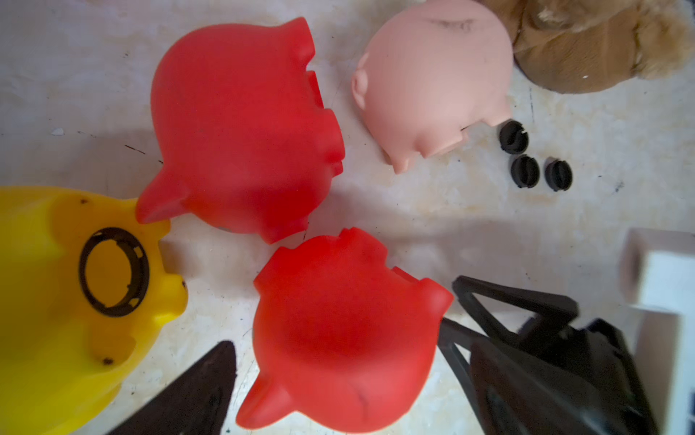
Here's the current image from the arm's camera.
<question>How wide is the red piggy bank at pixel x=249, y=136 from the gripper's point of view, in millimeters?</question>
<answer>Maybe 97 mm.</answer>
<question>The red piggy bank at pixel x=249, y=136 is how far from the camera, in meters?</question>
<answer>0.115 m, roughly.</answer>
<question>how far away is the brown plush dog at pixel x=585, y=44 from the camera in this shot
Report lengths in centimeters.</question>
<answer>About 22.0 cm.</answer>
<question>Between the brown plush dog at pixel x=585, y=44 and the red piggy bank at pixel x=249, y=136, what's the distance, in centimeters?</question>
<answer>I'd say 30.1 cm.</answer>
